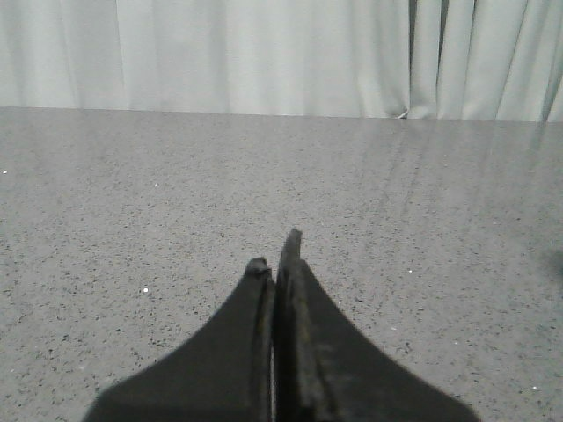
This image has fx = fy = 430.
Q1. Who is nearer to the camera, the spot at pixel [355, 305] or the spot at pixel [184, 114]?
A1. the spot at pixel [355, 305]

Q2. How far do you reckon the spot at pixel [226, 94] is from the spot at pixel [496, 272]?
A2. 56.4 cm

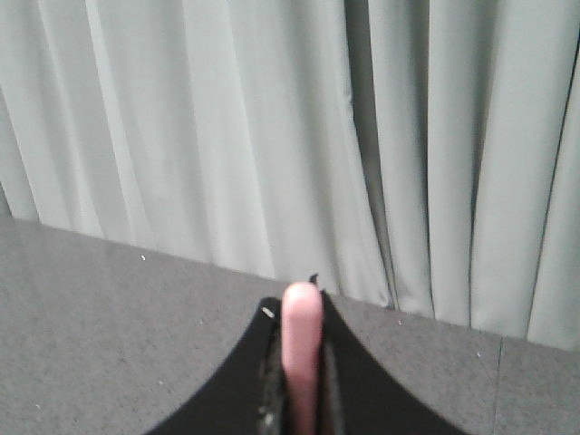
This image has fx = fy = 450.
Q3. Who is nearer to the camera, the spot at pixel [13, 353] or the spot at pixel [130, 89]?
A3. the spot at pixel [13, 353]

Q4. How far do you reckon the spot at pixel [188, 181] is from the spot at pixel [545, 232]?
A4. 54.1 cm

